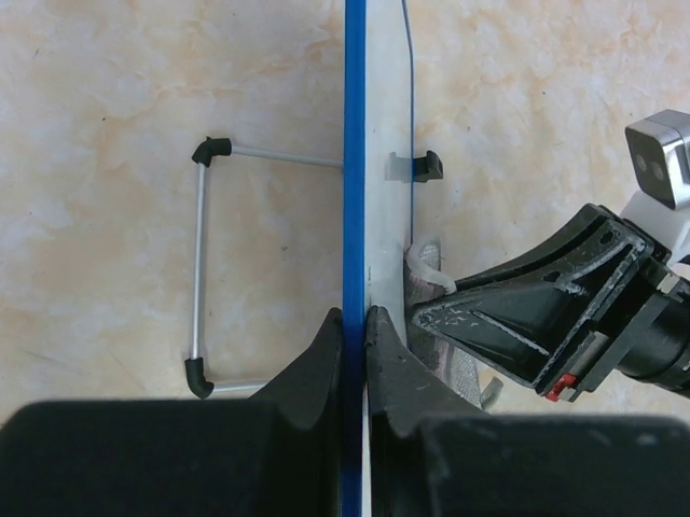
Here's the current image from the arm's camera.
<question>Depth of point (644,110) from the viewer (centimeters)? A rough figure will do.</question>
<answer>Roughly 48 centimeters</answer>
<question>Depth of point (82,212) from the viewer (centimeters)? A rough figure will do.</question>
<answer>Roughly 27 centimeters</answer>
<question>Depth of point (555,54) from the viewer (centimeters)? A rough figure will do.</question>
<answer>Roughly 43 centimeters</answer>
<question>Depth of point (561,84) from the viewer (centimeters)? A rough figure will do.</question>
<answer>Roughly 43 centimeters</answer>
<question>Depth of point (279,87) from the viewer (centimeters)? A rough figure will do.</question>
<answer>Roughly 32 centimeters</answer>
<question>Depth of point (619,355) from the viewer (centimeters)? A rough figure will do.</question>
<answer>Roughly 24 centimeters</answer>
